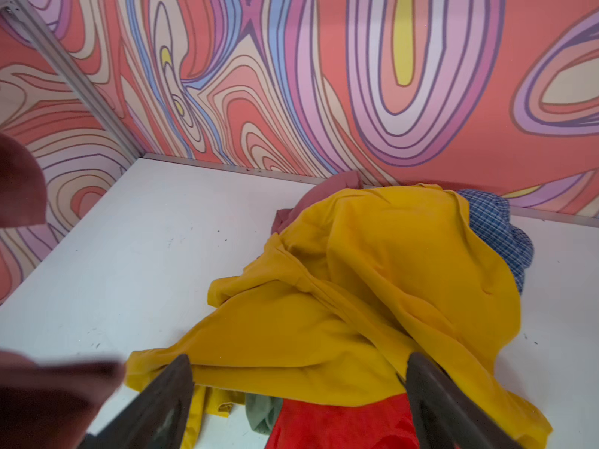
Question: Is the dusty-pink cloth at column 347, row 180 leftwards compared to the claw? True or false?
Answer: False

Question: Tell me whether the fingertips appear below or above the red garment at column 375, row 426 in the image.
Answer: The fingertips appear above the red garment at column 375, row 426 in the image.

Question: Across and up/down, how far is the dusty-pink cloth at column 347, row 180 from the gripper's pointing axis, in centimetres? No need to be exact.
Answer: You'd move 9 cm right and 4 cm down.

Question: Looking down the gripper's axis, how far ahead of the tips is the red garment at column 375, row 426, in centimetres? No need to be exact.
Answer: 7 cm along the approach axis.

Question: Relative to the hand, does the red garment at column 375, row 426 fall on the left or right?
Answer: From what I can see, right.

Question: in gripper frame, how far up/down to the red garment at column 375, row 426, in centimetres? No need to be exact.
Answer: Move 17 cm down.

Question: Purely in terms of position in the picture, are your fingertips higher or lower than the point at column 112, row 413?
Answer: The fingertips are higher in the picture.

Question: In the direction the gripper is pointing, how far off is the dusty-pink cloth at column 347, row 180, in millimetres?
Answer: The dusty-pink cloth at column 347, row 180 is 339 mm ahead.

